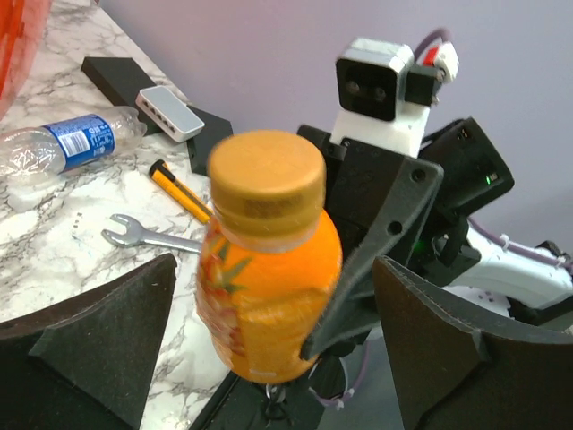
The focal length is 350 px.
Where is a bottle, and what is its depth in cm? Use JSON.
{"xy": [271, 255], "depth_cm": 12.4}
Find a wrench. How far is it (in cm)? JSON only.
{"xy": [136, 235], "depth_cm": 46.5}
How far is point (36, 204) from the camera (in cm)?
41.0
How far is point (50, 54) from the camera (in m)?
0.567
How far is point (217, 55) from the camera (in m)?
0.716
